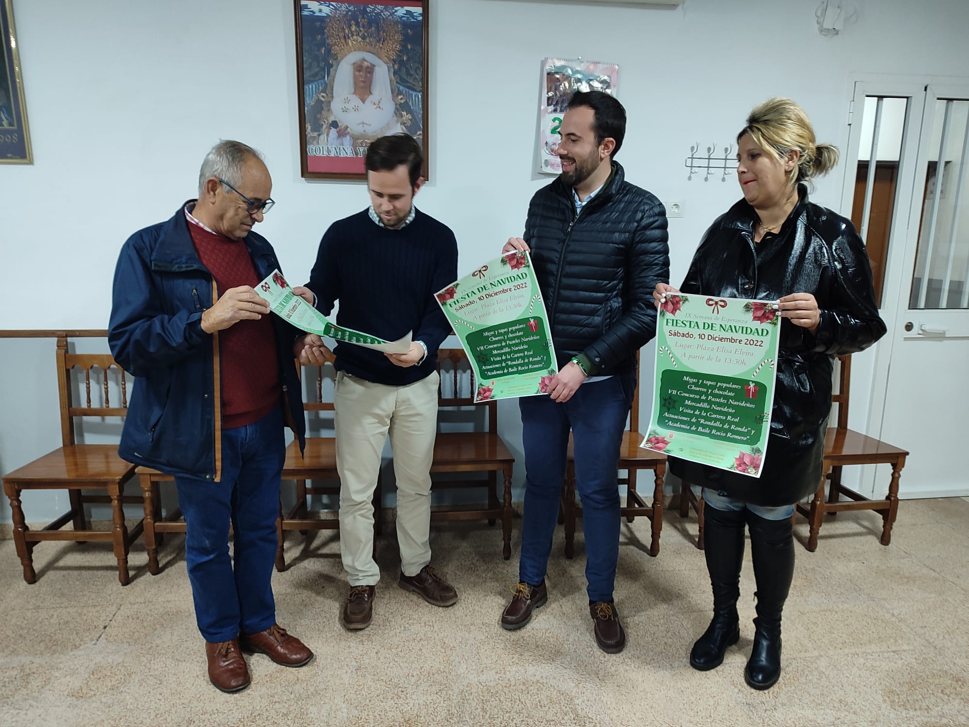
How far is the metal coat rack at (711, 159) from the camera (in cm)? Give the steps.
Edges: (684, 162), (737, 162)
True size ≈ 23.9 cm
Apparent size = 737 − 684 = 53 px
Focal length ≈ 570 px
Distance = focal length × true size / apparent size = 570 × 23.9 / 53 = 257.0 cm
